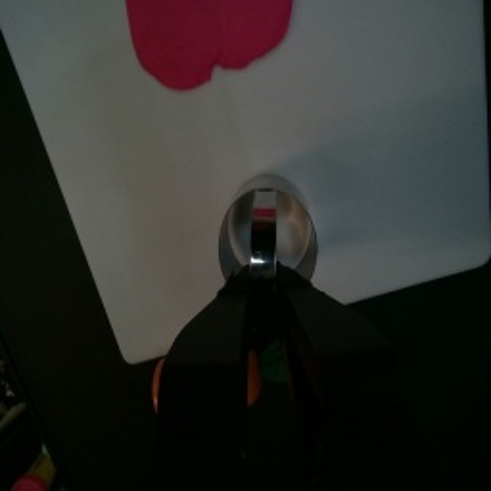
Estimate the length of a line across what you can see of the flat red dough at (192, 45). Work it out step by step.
Physical size ≈ 8.6 cm
Opposite edges: (133, 45), (277, 45)
Size in the image = 277 − 133 = 144 px
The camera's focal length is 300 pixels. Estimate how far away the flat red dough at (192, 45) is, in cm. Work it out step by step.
Distance = focal length × physical size ÷ size in the image = 300 × 8.6 ÷ 144 = 17.9 cm
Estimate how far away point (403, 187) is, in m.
0.18
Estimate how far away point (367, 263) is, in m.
0.20
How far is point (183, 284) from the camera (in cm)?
21.4
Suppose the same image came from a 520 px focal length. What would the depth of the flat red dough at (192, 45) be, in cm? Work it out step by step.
Distance = focal length × physical size ÷ size in the image = 520 × 8.6 ÷ 144 = 31.1 cm
